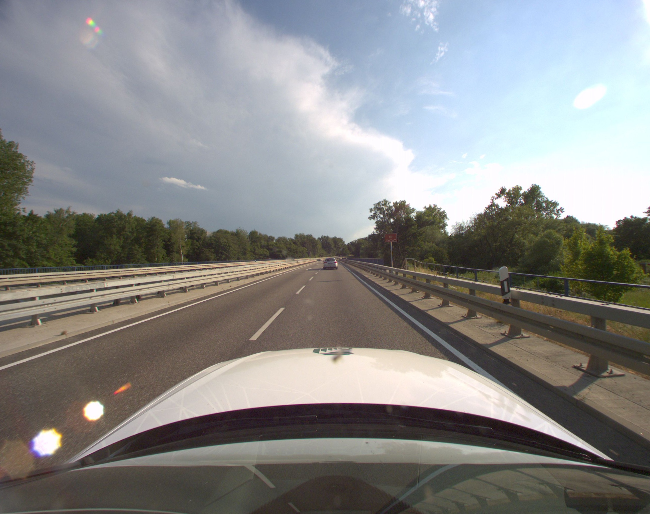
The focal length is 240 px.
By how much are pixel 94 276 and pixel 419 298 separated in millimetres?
21414

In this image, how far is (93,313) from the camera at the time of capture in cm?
654

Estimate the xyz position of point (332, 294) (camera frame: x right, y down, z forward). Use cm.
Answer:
(11, 156, 985)

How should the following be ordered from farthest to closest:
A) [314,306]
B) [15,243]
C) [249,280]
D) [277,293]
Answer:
[15,243] → [249,280] → [277,293] → [314,306]

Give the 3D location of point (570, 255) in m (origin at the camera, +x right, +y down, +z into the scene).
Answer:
(15.37, 0.00, 15.54)

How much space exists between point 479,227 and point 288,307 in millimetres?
77010

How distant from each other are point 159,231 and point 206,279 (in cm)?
8191

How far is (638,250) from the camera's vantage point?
196 ft

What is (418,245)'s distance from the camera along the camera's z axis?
60679 mm

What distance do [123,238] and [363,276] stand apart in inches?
3515

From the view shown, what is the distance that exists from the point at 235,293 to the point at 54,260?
161 feet

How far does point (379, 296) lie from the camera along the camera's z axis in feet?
30.2

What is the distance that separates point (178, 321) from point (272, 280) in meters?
10.8

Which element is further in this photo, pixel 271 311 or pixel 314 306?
pixel 314 306

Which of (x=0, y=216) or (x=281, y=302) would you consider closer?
(x=281, y=302)

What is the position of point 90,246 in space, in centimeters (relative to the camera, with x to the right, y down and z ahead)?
(-7714, -297, 7862)

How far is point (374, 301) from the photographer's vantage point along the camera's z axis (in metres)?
8.33

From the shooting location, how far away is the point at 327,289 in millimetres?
11520

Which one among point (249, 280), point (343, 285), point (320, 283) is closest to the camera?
point (343, 285)

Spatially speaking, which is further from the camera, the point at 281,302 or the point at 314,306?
the point at 281,302

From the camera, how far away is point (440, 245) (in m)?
69.1

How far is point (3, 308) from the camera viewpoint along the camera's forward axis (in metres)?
4.88

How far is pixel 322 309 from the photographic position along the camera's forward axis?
703cm
